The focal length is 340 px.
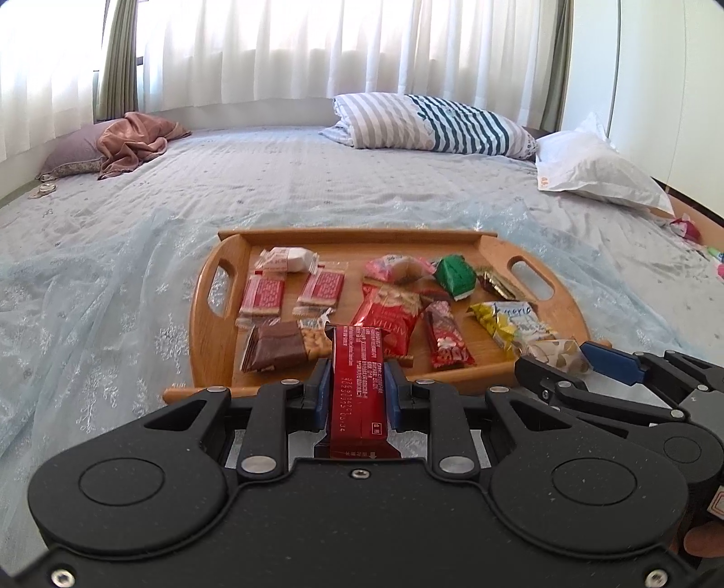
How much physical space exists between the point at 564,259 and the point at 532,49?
1.72 metres

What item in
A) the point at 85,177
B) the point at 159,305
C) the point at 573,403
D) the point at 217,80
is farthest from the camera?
the point at 217,80

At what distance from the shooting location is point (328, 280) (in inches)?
13.01

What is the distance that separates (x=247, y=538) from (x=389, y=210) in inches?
21.02

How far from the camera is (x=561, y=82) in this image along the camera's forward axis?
140.5cm

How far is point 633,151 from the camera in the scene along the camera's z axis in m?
1.01

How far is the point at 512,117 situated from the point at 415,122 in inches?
33.90

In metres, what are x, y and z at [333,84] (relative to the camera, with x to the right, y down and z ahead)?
(-0.126, -0.950, 1.402)

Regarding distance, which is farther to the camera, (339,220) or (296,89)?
(296,89)

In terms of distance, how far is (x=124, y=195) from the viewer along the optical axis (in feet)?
1.93

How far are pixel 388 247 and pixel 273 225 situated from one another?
16.6 centimetres

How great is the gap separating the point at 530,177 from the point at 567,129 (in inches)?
32.36

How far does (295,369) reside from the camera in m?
0.23

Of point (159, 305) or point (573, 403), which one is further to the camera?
point (159, 305)

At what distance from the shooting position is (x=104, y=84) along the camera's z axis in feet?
3.16

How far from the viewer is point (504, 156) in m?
1.22

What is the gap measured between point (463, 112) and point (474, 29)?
0.59 m

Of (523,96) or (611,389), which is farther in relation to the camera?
(523,96)

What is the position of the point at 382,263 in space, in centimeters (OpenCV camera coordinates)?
(2.3, -2.1, 34.6)

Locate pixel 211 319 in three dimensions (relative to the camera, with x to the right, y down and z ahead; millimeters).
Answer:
(-117, 27, 246)

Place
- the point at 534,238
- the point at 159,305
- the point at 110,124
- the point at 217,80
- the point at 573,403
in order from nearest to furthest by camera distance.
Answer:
the point at 573,403, the point at 159,305, the point at 534,238, the point at 110,124, the point at 217,80

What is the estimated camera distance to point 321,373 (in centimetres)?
12.7

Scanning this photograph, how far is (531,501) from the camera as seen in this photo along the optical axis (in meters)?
0.04
